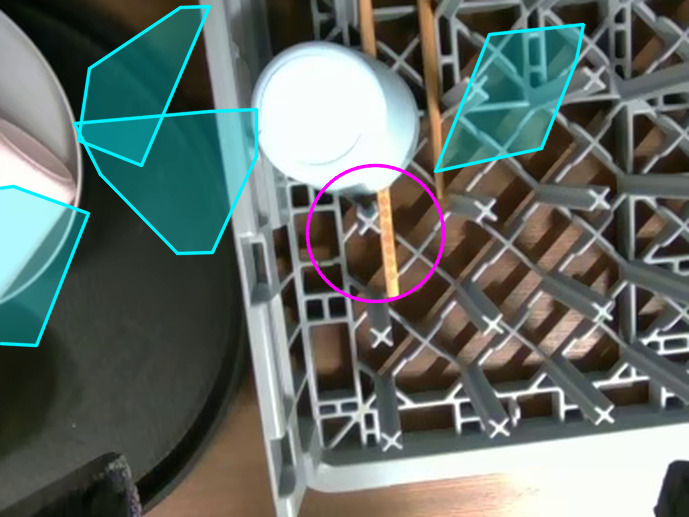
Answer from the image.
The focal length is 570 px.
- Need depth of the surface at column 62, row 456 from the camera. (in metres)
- ~0.379 m
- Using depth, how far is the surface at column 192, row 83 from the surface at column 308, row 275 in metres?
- ~0.130 m
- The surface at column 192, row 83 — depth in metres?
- ~0.344 m
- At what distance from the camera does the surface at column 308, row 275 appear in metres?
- ~0.350 m
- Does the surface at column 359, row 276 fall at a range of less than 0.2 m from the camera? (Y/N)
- N
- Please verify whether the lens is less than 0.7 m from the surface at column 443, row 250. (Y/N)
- Y
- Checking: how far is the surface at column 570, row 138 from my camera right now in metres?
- ~0.338 m
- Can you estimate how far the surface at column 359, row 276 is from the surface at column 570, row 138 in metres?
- ~0.153 m
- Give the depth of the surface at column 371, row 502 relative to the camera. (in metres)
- ~0.381 m
